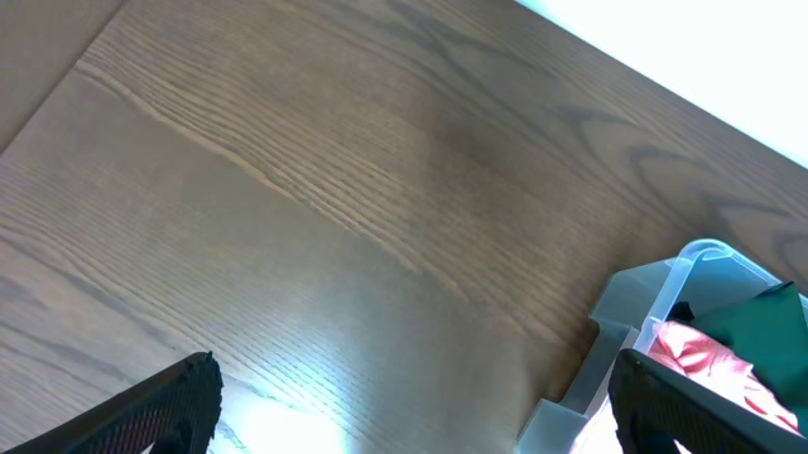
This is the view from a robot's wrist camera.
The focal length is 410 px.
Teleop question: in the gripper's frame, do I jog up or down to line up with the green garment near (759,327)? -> Go down.
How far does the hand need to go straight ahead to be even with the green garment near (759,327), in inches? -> 7.4 inches ahead.
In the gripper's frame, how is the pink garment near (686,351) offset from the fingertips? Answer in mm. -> It's 234 millimeters to the right, 168 millimeters down and 187 millimeters forward.
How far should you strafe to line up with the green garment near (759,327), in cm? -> Close to 28.7 centimeters to the right.
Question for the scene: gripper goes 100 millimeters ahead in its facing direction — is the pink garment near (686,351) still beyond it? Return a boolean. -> True
